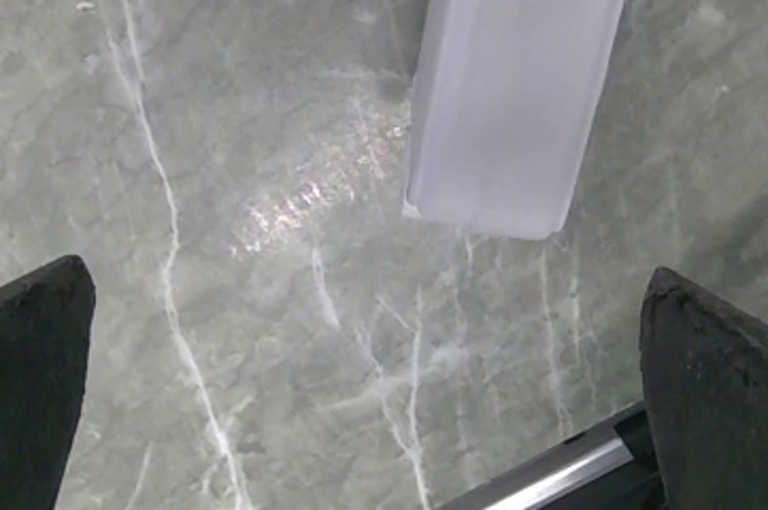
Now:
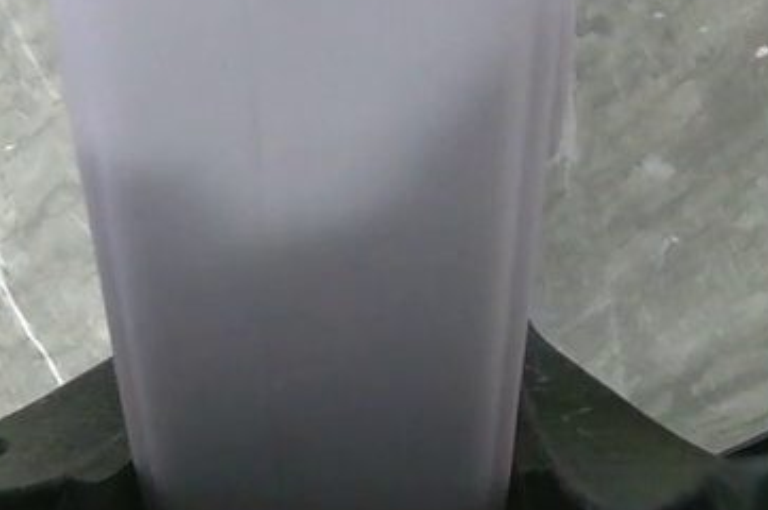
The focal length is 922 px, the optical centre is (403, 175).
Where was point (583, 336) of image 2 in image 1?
[644, 189]
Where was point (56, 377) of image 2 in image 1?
[171, 205]
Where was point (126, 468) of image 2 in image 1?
on the gripper
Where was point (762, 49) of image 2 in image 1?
out of view
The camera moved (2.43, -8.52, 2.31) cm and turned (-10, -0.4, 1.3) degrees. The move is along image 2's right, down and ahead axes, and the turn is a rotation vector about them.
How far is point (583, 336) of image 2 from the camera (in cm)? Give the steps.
Match in image 1: (644, 189)
Lens distortion: small
Corrected for the turn = (644, 189) rotated by (10, 0.4, -1.3) degrees = (653, 21)
Parallax in y = 21 - 336 = -315 px
Pixels from centre = 21 - 175 = -154 px
Depth = (focal length · move down - pixels from centre · move ahead) / parallax = (922 · (-8.52) - (-154) · 2.31) / (-315) = (-7855.44 - (-355.74)) / (-315) = -7499.7 / (-315) = 23.8 cm
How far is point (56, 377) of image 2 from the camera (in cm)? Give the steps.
Match in image 1: (171, 205)
Lens distortion: small
Corrected for the turn = (171, 205) rotated by (10, 0.4, -1.3) degrees = (175, 49)
Parallax in y = 49 - 377 = -328 px
Pixels from centre = 49 - 175 = -126 px
Depth = (focal length · move down - pixels from centre · move ahead) / parallax = (922 · (-8.52) - (-126) · 2.31) / (-328) = (-7855.44 - (-291.06)) / (-328) = -7564.38 / (-328) = 23.1 cm
